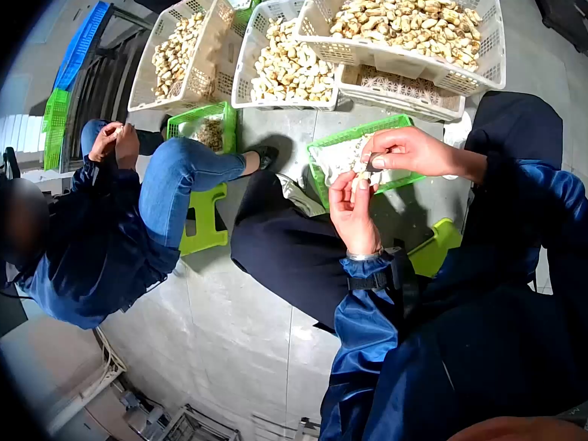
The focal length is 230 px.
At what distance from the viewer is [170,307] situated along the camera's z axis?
1.162 m

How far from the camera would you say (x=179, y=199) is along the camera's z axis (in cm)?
48.1

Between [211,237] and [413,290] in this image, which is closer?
[413,290]

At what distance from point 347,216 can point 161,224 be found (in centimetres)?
43.3

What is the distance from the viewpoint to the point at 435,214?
70.0 centimetres

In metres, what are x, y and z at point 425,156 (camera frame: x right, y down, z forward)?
(0.163, -0.083, 0.253)

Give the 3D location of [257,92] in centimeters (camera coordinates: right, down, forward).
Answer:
(-14.6, -45.3, 73.4)

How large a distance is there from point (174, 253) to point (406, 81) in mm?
910

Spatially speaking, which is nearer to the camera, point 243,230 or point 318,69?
point 243,230

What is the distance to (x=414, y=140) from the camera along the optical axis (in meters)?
0.254

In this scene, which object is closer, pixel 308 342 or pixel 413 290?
pixel 413 290

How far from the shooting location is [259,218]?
0.367 metres

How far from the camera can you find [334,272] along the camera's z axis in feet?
1.176

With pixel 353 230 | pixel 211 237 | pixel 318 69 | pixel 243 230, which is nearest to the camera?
pixel 353 230

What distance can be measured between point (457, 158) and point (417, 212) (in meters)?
0.534

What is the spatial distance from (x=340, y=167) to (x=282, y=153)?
0.712 ft

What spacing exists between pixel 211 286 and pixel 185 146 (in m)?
0.801

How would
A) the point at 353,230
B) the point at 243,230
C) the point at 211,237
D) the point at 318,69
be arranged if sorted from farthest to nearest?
1. the point at 211,237
2. the point at 318,69
3. the point at 243,230
4. the point at 353,230

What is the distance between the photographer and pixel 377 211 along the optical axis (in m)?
0.764

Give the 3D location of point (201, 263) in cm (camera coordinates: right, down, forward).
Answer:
(-45.0, 20.3, 104.6)

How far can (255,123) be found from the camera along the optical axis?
0.859m

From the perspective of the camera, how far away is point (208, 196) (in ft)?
2.776

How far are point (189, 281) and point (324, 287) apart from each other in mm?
959
